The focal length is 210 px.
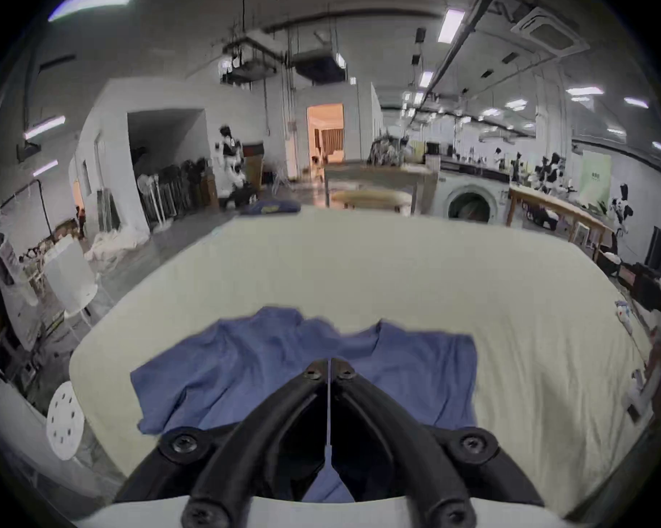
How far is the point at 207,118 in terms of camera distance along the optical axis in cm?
331.9

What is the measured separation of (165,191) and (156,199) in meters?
0.719

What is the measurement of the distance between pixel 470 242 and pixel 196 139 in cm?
540.4

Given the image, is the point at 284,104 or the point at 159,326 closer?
the point at 159,326

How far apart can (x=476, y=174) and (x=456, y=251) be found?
982 millimetres

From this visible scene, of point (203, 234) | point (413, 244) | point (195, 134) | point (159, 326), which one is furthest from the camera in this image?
point (195, 134)

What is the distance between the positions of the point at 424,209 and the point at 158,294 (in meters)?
1.696

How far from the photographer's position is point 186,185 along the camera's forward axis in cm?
363.7

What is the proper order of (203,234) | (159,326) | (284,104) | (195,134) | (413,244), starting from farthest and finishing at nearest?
(284,104), (195,134), (203,234), (413,244), (159,326)

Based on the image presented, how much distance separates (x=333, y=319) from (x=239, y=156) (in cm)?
388.4

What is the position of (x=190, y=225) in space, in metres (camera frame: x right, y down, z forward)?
(-2.320, -0.661, 2.888)

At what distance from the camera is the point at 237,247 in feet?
1.998

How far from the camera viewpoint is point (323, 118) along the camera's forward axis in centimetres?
528.3

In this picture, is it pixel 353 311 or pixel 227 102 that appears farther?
pixel 227 102

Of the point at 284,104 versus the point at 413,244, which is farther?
the point at 284,104

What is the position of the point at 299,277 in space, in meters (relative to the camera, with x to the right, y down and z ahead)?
(-0.073, 0.031, 0.473)

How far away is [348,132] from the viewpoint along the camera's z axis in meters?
5.308

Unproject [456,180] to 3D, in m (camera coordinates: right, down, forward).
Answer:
(0.875, -0.583, 1.179)

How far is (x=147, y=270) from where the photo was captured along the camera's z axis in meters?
1.823

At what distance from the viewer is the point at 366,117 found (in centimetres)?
497.1

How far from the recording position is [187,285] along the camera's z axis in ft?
1.448

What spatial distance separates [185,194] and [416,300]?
5023 millimetres

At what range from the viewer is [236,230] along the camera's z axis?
74.2 cm
